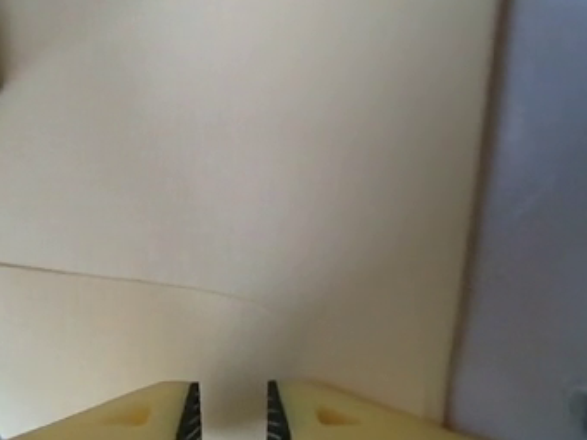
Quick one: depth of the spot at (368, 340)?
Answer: approximately 9 centimetres
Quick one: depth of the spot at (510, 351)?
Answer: approximately 7 centimetres
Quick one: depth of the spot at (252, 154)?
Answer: approximately 9 centimetres
